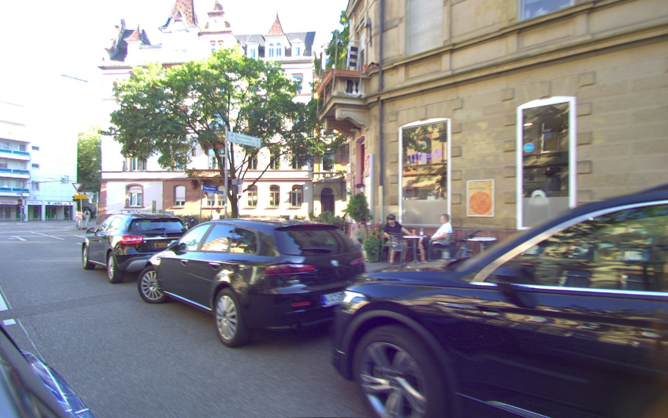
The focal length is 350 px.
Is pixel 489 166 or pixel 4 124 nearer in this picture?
pixel 489 166

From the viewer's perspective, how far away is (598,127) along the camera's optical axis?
699 cm

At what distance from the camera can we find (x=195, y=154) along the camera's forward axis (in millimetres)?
37312

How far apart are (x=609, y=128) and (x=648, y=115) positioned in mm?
591

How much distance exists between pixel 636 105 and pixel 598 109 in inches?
22.6

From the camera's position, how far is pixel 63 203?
5916 cm

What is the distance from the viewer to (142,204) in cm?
3784

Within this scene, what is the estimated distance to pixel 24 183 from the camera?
179 ft

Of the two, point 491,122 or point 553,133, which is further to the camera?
point 553,133

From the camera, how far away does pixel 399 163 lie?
390 inches

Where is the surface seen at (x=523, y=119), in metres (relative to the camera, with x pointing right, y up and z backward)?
(4.47, 1.97, -7.96)

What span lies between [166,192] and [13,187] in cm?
3515

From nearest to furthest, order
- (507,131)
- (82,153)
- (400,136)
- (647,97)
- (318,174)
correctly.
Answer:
(647,97) < (507,131) < (400,136) < (318,174) < (82,153)

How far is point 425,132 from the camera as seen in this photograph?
1140 cm

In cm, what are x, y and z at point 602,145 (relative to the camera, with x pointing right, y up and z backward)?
(549, 122, -697)

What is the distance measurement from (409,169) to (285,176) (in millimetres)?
26930

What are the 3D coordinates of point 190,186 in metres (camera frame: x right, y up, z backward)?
(-14.79, 2.19, -37.02)

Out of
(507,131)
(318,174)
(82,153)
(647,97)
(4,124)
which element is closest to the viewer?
(647,97)

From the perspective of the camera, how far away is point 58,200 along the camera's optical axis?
5861 centimetres

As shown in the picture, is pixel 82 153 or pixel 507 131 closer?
pixel 507 131

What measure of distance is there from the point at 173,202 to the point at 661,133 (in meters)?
38.6

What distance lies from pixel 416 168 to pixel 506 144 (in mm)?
3076

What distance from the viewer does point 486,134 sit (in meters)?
8.35
